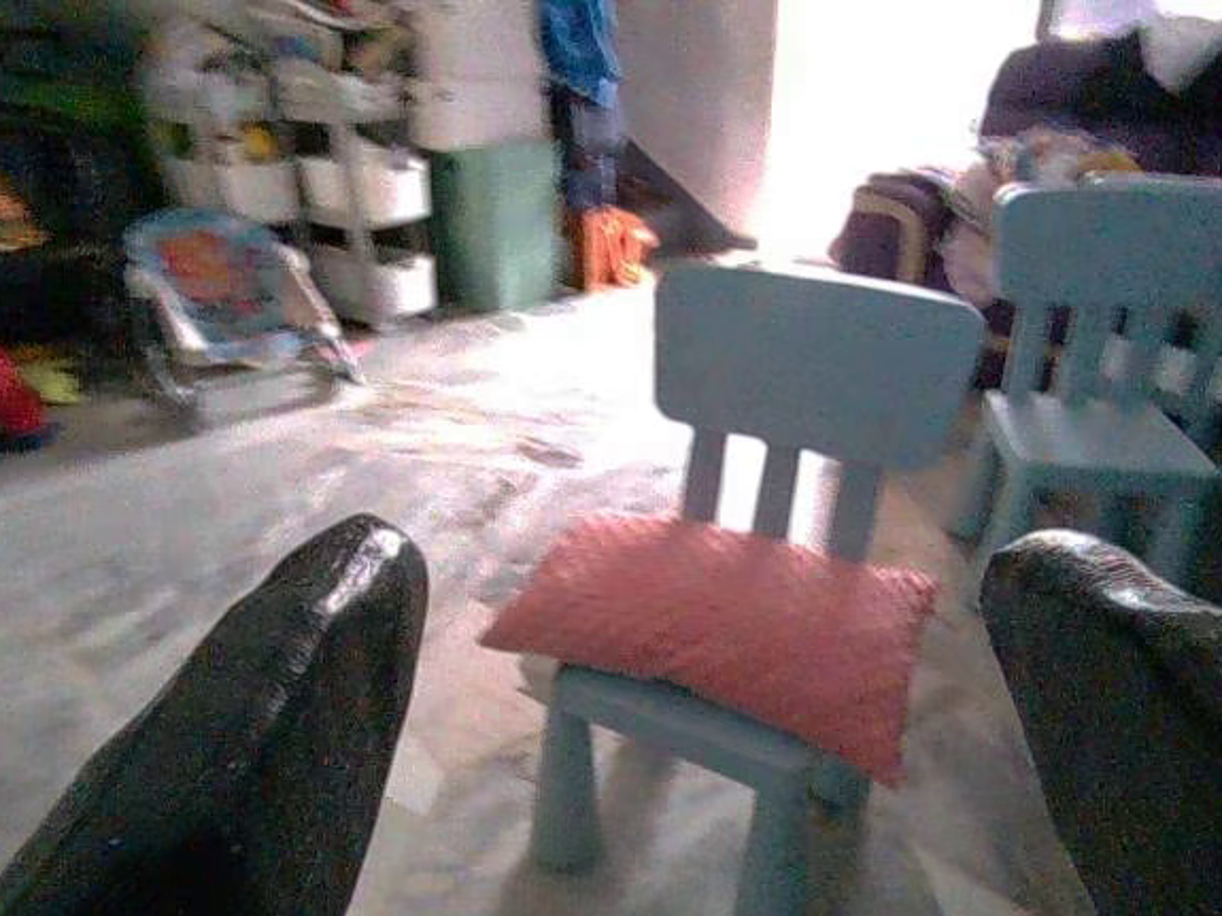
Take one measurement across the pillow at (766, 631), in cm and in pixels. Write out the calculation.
Real size ≈ 40.7 cm
Opposite edges: (547, 556), (907, 680)
Size in the image = √((907 - 547)² + (680 - 556)²) = 381 px
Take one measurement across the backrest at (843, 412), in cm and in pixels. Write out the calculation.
Real size ≈ 34.2 cm
Opposite edges: (658, 364), (944, 439)
Size in the image = √((944 - 658)² + (439 - 364)²) = 296 px
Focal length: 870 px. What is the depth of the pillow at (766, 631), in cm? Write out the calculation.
Distance = focal length · real size / size in the image = 870 · 40.7 / 381 = 92.9 cm
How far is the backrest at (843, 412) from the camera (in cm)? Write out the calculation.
Distance = focal length · real size / size in the image = 870 · 34.2 / 296 = 100.5 cm
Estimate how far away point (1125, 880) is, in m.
0.080
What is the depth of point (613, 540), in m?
1.009
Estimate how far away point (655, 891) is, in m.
1.044
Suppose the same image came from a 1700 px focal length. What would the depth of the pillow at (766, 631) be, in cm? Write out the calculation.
Distance = focal length · real size / size in the image = 1700 · 40.7 / 381 = 181.6 cm
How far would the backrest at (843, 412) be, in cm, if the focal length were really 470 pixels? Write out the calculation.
Distance = focal length · real size / size in the image = 470 · 34.2 / 296 = 54.3 cm
